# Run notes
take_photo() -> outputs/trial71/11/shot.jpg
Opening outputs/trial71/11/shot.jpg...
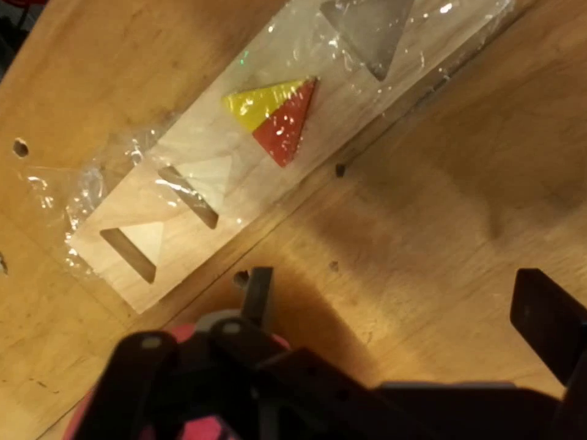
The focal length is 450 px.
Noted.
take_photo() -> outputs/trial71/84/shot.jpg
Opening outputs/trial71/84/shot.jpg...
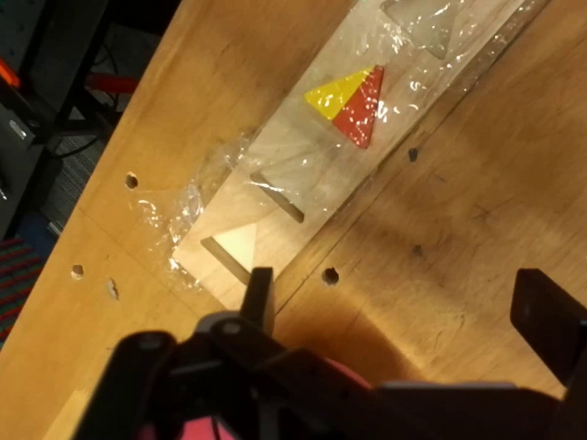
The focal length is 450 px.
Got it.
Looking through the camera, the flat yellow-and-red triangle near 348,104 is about 18.7 cm away.
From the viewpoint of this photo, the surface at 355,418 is 7.7 cm away.
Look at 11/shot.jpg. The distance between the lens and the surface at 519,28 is 16.1 cm.
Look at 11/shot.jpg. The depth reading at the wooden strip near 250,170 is 19.0 cm.
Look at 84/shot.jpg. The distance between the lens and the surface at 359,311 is 23.9 cm.
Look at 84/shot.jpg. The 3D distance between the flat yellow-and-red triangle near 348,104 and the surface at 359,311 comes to 11.1 cm.
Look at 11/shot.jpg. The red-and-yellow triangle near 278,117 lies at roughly 16.5 cm from the camera.
